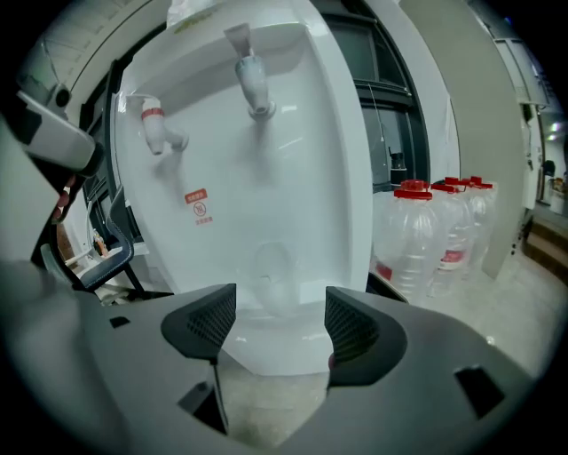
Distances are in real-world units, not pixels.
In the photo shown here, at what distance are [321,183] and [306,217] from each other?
0.132 feet

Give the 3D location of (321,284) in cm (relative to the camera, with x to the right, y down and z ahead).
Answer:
(5.7, 8.8, 18.1)

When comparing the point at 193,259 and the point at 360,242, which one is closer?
the point at 360,242

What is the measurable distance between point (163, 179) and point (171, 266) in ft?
0.449

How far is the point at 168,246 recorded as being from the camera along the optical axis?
168 millimetres

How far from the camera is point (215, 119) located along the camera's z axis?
120 mm

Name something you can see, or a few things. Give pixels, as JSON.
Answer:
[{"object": "red tap", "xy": [154, 124]}, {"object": "pale tap", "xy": [254, 79]}, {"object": "clear cup", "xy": [270, 280]}, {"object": "white water dispenser", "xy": [294, 152]}]

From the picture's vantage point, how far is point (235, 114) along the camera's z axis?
0.390ft

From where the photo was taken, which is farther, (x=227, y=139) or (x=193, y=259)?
(x=193, y=259)

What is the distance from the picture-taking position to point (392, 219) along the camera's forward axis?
0.363m

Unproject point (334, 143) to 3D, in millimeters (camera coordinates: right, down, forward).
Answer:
(50, -78, 114)

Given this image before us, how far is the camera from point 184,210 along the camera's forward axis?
0.499ft

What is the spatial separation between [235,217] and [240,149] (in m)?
0.077

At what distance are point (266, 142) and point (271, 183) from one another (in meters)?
0.044

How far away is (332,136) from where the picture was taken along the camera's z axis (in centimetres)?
11.3

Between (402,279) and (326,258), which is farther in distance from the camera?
(402,279)

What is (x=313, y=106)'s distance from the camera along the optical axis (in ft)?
0.355

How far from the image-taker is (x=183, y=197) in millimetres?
147
